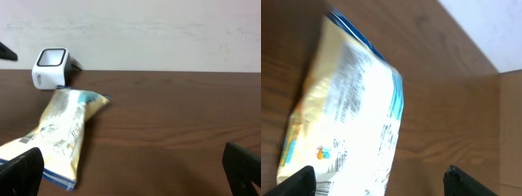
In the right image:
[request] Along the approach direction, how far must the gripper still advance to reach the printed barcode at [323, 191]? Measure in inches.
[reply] 2.0 inches.
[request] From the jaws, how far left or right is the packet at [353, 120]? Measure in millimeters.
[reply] Left 25 millimeters.
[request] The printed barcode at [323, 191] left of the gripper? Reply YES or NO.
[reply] YES.
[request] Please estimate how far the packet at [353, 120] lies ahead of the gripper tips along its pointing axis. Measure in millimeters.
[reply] 105 millimeters.
